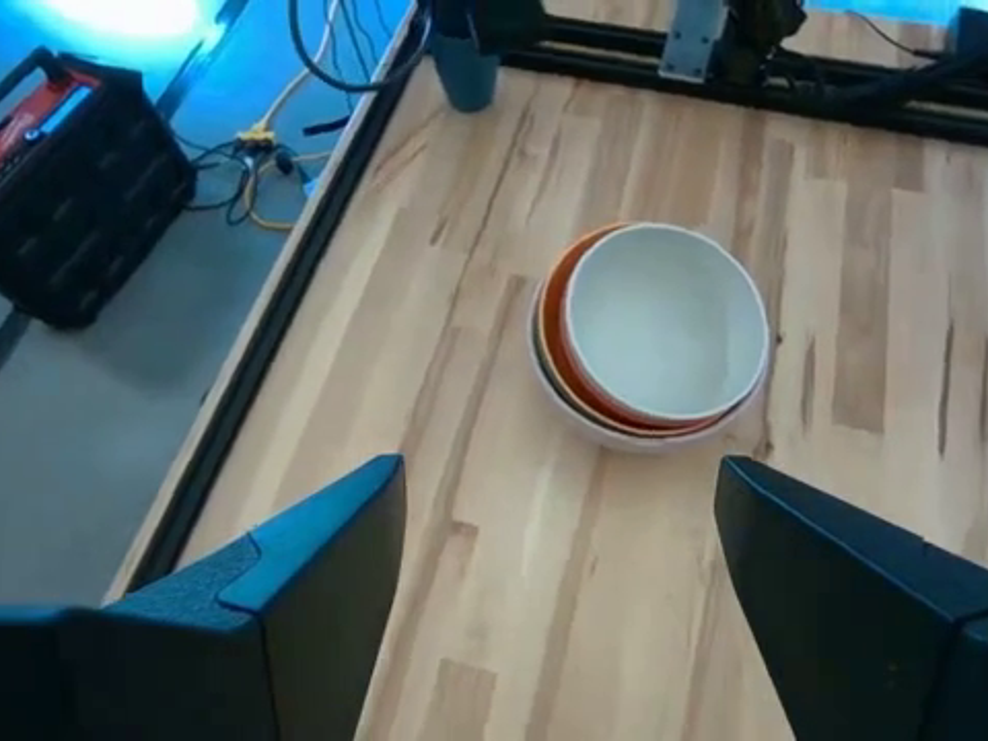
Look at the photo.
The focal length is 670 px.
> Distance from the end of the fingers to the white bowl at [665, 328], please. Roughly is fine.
17 inches
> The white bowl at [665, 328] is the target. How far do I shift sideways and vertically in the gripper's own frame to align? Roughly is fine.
right: 5 inches, down: 3 inches
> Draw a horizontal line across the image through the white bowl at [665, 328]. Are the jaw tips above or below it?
below
